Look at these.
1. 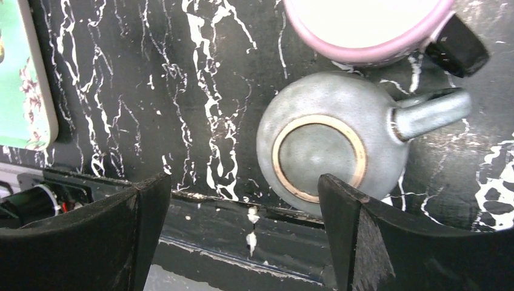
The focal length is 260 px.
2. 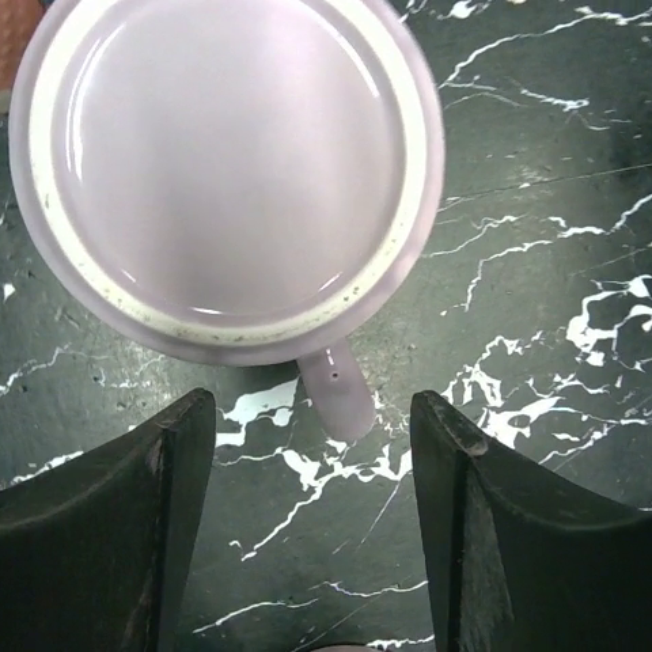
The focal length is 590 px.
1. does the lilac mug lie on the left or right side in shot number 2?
left
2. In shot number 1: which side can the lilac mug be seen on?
right
